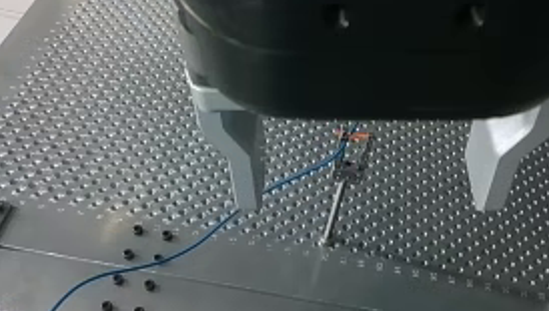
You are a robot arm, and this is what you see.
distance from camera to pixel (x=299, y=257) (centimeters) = 64.3
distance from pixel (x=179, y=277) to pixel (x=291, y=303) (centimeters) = 11.5
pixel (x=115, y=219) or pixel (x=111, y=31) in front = pixel (x=115, y=219)
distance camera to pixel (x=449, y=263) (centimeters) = 65.6
